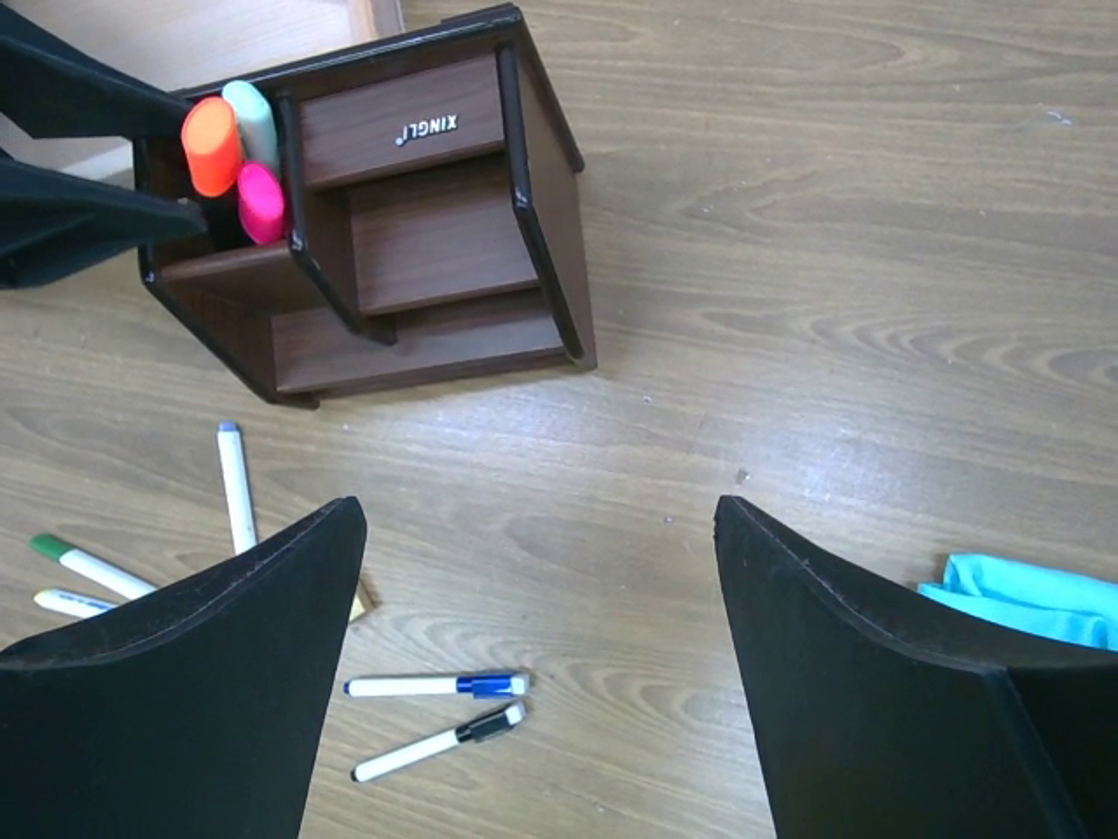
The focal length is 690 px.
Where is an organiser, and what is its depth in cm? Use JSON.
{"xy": [428, 263], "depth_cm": 33.0}
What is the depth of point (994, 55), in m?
0.369
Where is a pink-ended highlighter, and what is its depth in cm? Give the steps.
Location: (262, 208)
Endpoints: (262, 165), (262, 243)
Span in the image = 243 - 165 = 78 px
True span: about 3.4 cm
Distance from the camera = focal length * true span / span in the image = 690 * 3.4 / 78 = 30.1 cm
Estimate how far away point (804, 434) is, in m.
0.369
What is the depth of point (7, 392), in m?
0.485
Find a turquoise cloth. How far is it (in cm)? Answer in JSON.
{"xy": [1054, 603], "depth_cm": 31.8}
